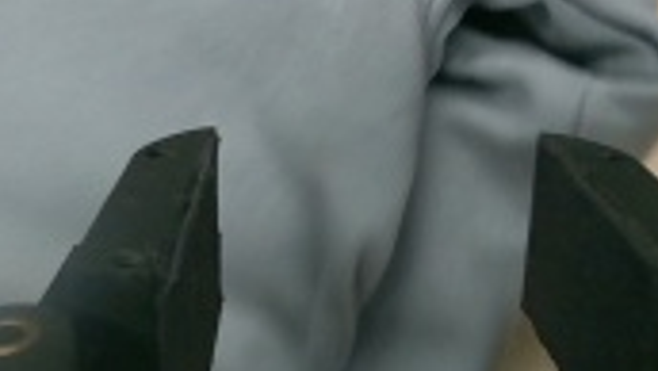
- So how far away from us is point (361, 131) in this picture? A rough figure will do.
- Somewhere near 15 cm.
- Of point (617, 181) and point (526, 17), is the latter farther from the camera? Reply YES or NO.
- YES.
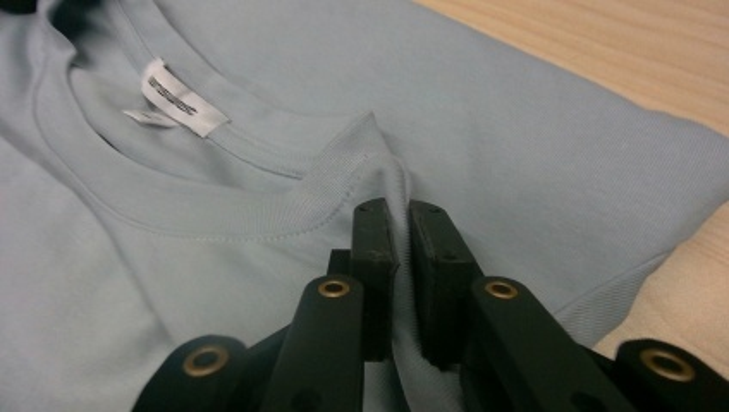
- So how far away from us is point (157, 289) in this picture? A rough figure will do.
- Somewhere near 11 cm.
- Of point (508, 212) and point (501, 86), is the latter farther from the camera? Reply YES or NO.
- YES.
